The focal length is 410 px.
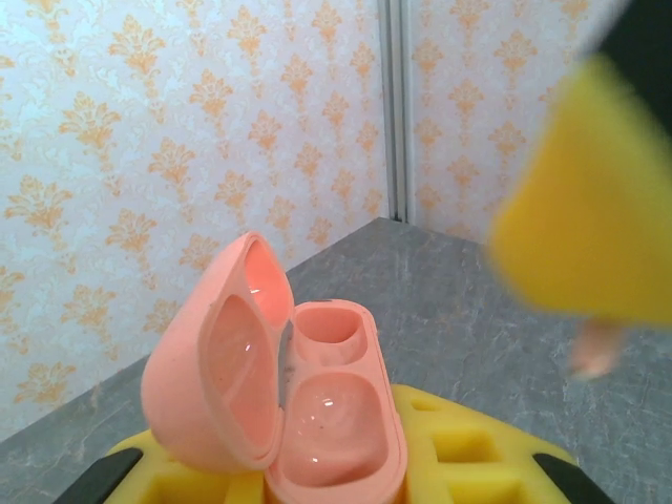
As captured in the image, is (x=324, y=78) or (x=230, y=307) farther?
(x=324, y=78)

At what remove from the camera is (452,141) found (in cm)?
70.4

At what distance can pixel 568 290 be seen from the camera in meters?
0.062

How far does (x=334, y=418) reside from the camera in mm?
71

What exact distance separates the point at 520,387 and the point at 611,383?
0.291ft

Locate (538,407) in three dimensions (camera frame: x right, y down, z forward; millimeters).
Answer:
(199, 149, 394)

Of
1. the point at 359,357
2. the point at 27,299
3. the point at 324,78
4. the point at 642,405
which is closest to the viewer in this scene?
the point at 359,357

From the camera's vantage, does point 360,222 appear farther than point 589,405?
Yes

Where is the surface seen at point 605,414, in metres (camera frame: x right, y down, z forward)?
(0.255, 0.150, 0.381)

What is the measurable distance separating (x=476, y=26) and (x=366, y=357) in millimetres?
657

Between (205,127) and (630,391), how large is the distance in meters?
0.544

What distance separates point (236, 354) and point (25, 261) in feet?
1.458

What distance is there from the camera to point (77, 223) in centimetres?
43.1

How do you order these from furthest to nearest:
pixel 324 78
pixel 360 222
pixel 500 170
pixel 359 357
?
pixel 360 222, pixel 500 170, pixel 324 78, pixel 359 357

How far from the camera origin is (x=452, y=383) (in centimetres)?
43.3

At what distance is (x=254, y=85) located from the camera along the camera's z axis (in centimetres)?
54.1

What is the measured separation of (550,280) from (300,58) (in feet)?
1.945

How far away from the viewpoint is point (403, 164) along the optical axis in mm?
771

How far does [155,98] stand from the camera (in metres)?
0.456

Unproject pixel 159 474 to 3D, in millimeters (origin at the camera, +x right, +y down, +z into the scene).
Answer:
(-25, 32, 60)

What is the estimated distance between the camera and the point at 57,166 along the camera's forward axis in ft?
1.331

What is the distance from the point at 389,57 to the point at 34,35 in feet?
1.643

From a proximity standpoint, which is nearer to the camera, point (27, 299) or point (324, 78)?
point (27, 299)
